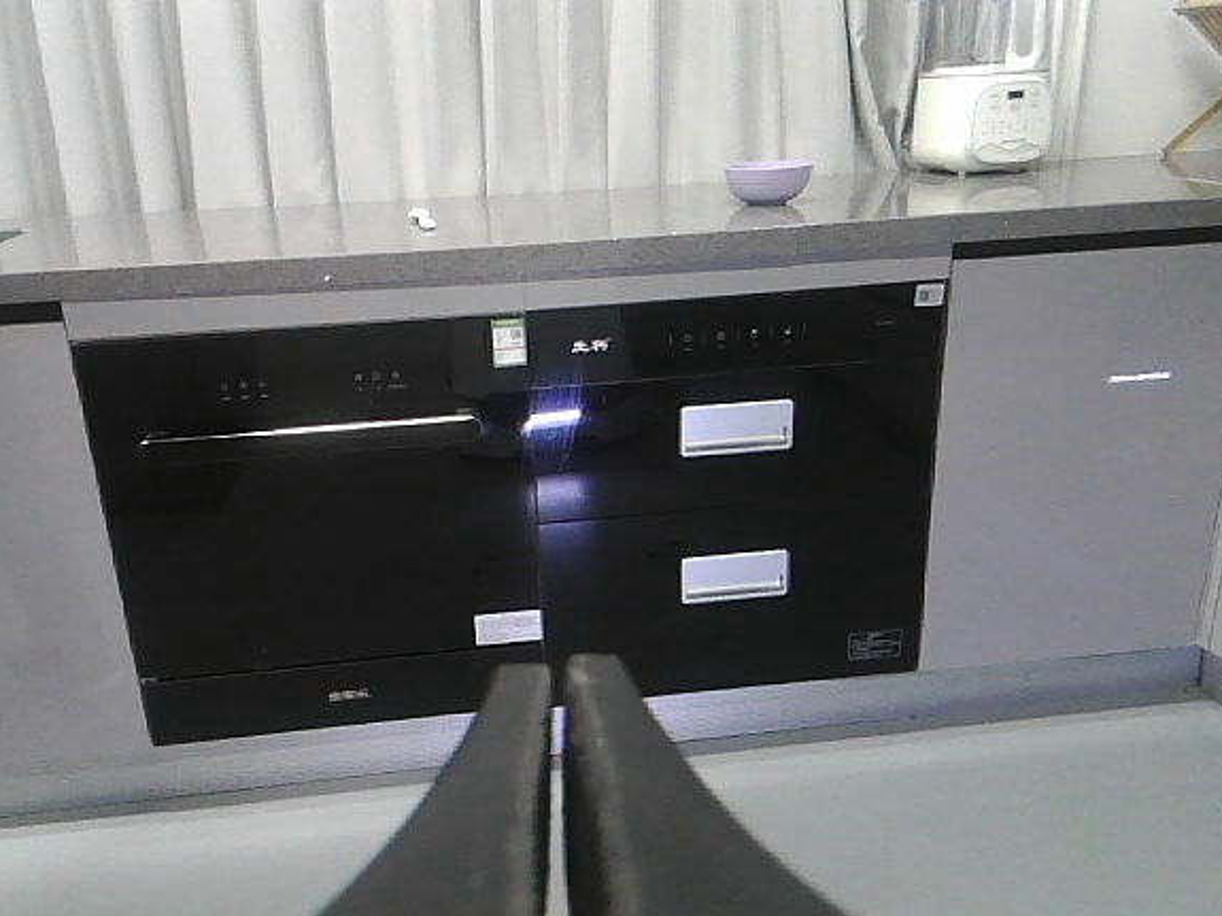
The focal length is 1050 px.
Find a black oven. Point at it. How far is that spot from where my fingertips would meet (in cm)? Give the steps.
Where the fingertips would meet: pixel (554, 727), depth ~ 12.0 cm
Black oven: pixel (309, 513), depth ~ 144.5 cm
Ahead = object depth - fingertip depth = 144.5 - 12.0 = 132.5 cm
Right of the fingertips ~ -33.4 cm
Down from the fingertips ~ 3.7 cm
Distance = sqrt(ahead**2 + right**2 + down**2) = sqrt(132.5**2 + (-33.4)**2 + 3.7**2) = 136.7 cm
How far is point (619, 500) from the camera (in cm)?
150.8
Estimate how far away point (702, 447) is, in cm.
149.5
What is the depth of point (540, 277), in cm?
137.9
